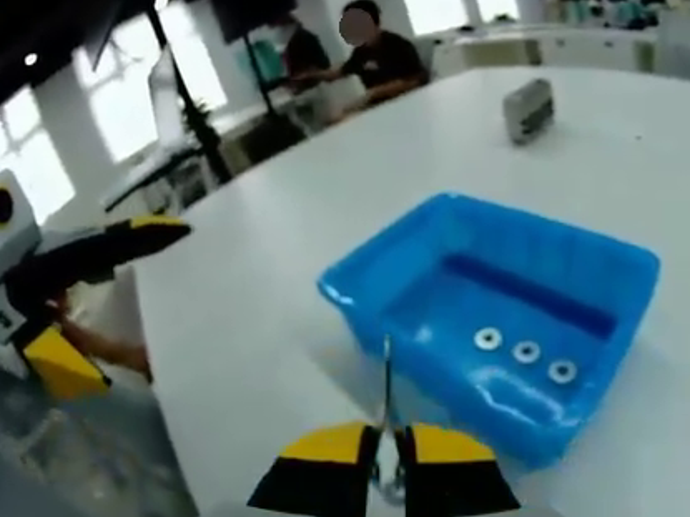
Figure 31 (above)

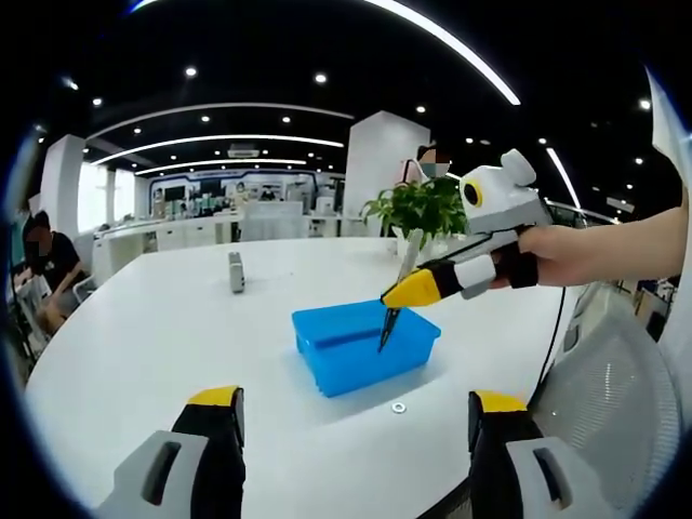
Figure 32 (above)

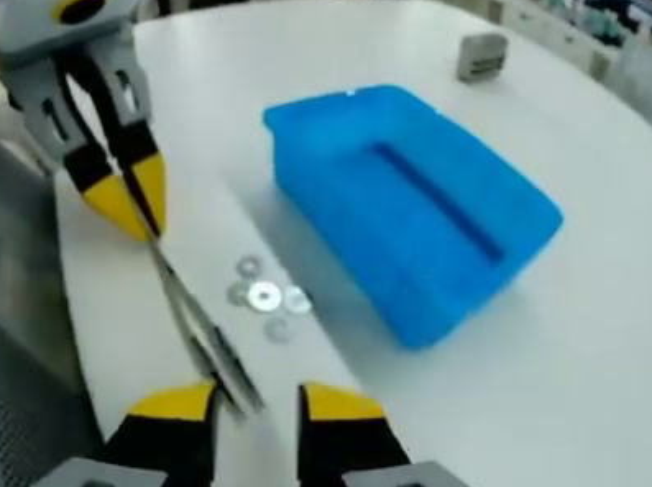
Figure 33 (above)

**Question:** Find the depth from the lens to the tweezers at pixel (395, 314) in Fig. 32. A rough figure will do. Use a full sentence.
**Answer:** The camera depth at the tweezers at pixel (395, 314) in Fig. 32 is 20 cm.

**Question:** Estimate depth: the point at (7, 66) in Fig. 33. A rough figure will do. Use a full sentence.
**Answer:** The point at (7, 66) in Fig. 33 has a depth from the camera of 10 cm.

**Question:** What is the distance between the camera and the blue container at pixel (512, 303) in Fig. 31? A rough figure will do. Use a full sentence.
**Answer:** The picture puts the blue container at pixel (512, 303) in Fig. 31 at a depth of 21 cm.

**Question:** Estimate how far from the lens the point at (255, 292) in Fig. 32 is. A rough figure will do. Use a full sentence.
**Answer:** Looking through the camera, the point at (255, 292) in Fig. 32 is about 48 cm away.

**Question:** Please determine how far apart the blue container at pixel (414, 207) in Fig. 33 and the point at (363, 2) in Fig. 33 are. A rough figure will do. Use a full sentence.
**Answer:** A straight line from the blue container at pixel (414, 207) in Fig. 33 to the point at (363, 2) in Fig. 33 would be 78 cm long.

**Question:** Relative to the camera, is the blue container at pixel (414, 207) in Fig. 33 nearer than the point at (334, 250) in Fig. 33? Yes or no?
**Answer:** no

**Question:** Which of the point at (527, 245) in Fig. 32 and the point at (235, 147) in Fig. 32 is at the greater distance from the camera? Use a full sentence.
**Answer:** Seen from the camera, of the point at (527, 245) in Fig. 32 and the point at (235, 147) in Fig. 32 the further one is the point at (235, 147) in Fig. 32.

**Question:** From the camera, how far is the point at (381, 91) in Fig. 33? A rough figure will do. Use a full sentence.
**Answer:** Along the camera's viewing axis, the point at (381, 91) in Fig. 33 is 25 cm out.

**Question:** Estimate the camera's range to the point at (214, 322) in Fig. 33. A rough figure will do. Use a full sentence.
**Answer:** The range from the camera to the point at (214, 322) in Fig. 33 is 17 cm.

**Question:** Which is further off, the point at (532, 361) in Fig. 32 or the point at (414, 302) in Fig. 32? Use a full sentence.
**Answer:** Depth comparison of the point at (532, 361) in Fig. 32 and the point at (414, 302) in Fig. 32: the farther is the point at (532, 361) in Fig. 32.

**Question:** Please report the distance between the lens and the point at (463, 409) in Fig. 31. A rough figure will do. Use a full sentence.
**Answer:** The distance between the lens and the point at (463, 409) in Fig. 31 is 15 cm.

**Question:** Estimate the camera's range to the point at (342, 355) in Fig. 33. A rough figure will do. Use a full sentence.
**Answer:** The distance from the camera to the point at (342, 355) in Fig. 33 is 17 cm.

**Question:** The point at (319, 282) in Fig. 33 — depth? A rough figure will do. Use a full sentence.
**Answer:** The distance between the lens and the point at (319, 282) in Fig. 33 is 19 cm.

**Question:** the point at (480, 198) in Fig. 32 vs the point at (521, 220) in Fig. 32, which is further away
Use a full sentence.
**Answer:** Of the two, the point at (480, 198) in Fig. 32 and the point at (521, 220) in Fig. 32, the farther is the point at (480, 198) in Fig. 32.

